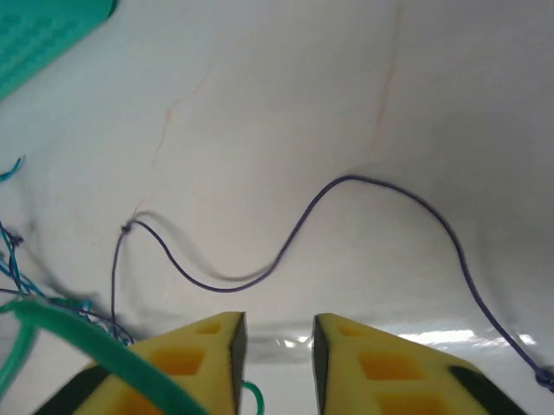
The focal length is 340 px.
By how much, and which way, is the teal basket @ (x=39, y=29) off to the side of the gripper? (in cm) Roughly is fine.

12 centimeters left

From the end effector's own viewpoint, up or down to point at the teal basket?

up

If the hand keeps moving straight where it points, how far until the fingertips are level with the teal basket? (in cm) Roughly is fine.

11 centimeters

